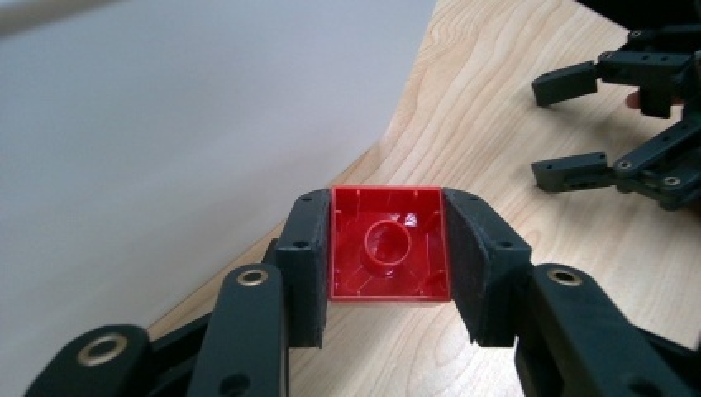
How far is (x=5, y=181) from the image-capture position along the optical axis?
0.199 feet

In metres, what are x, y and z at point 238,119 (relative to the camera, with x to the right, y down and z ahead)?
(-0.030, -0.021, 0.097)

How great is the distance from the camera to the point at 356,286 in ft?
0.330

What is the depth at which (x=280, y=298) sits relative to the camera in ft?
0.212

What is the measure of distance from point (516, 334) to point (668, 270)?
0.696ft

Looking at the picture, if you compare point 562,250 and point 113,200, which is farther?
point 562,250

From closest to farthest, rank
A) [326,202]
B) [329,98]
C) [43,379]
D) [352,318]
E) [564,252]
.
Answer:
[43,379]
[326,202]
[329,98]
[352,318]
[564,252]

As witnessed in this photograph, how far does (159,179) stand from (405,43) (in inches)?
4.29

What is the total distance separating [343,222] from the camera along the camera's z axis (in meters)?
0.116

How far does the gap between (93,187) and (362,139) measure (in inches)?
5.27

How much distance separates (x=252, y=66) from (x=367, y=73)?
6.3cm

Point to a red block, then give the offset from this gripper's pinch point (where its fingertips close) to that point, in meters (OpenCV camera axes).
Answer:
[389,243], offset (0.002, 0.006, -0.006)

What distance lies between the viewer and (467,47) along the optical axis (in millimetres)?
300

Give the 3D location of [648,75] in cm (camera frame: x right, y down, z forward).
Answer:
(18.6, -7.8, 22.3)

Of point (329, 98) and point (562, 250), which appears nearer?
point (329, 98)

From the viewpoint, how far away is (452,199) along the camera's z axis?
9.7 cm

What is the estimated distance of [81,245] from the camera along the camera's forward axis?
0.283 feet

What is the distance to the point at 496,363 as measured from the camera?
6.89 inches
